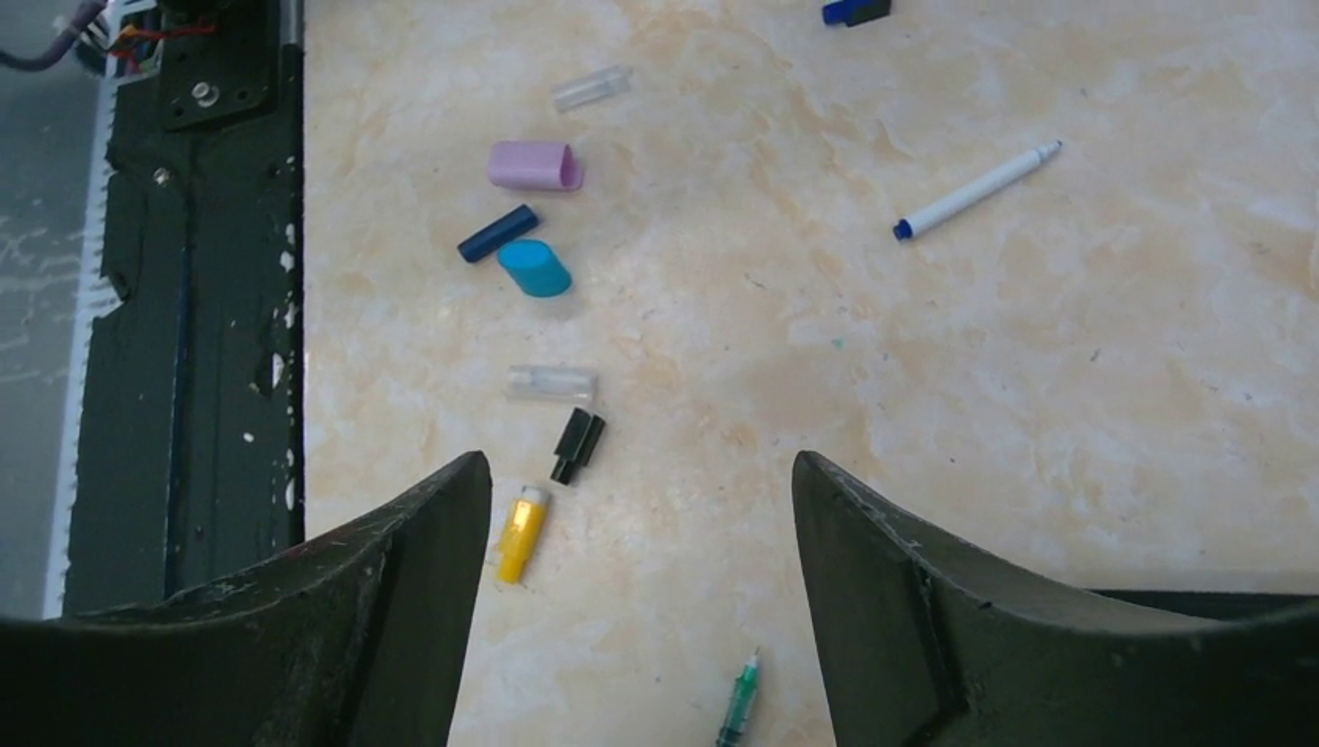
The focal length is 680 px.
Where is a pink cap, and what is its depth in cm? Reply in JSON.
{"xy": [529, 164], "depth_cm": 32.7}
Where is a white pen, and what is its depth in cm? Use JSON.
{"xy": [1028, 162], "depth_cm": 30.0}
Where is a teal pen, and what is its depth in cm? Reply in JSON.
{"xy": [744, 685], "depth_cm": 25.9}
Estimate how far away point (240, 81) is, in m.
0.385
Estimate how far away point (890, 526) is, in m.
0.101
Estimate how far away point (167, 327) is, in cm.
35.0
